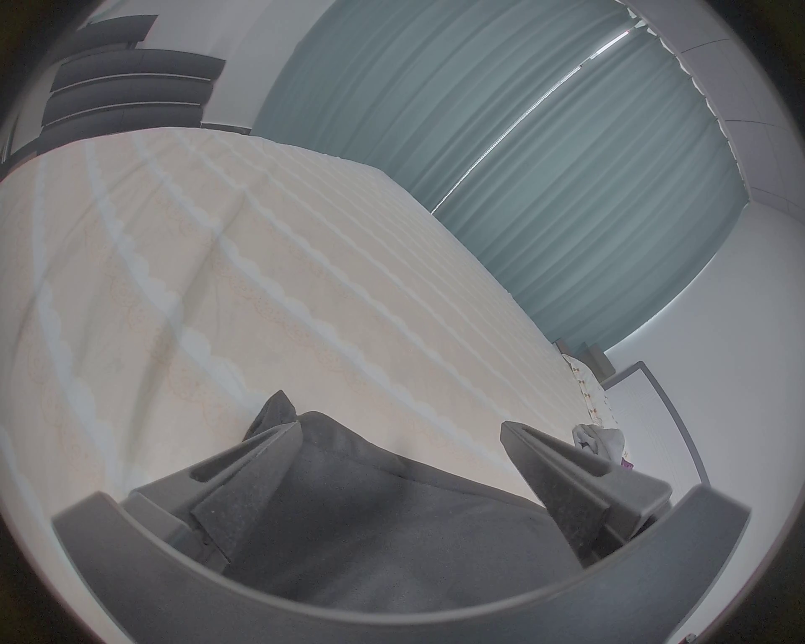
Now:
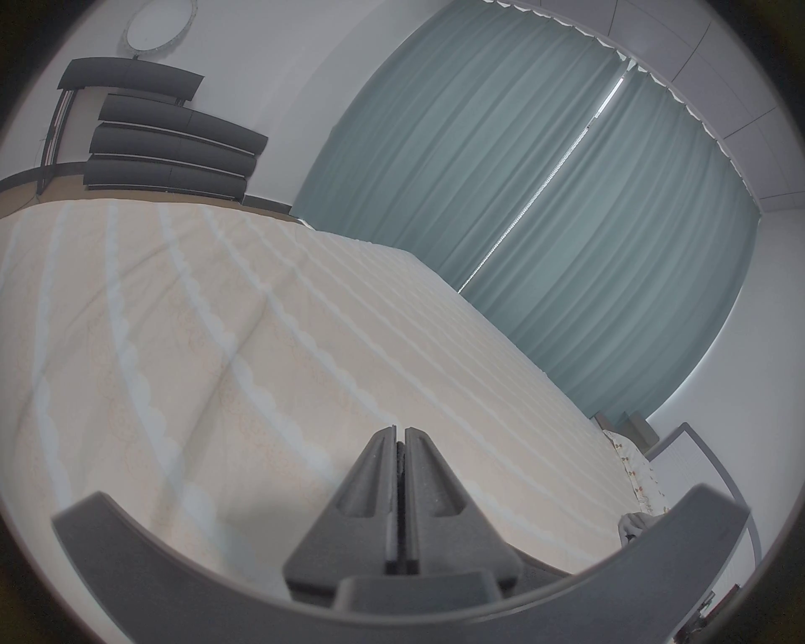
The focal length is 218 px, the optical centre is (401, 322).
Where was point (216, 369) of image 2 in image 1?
[206, 245]
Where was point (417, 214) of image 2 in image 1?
[389, 131]
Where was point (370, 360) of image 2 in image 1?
[341, 247]
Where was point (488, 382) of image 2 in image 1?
[452, 284]
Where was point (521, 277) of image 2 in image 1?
[494, 200]
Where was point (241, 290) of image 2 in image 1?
[220, 189]
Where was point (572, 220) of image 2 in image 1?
[551, 150]
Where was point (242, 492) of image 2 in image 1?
[234, 331]
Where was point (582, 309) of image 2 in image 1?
[552, 238]
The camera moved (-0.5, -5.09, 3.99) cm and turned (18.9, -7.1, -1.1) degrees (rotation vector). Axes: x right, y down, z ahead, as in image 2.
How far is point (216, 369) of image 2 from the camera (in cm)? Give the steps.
In image 1: (206, 245)
Lens distortion: too large to triangulate
Depth by eye ≈ 12.9 cm
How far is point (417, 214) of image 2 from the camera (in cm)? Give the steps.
In image 1: (389, 131)
Lens distortion: too large to triangulate
Depth by eye ≈ 137.0 cm
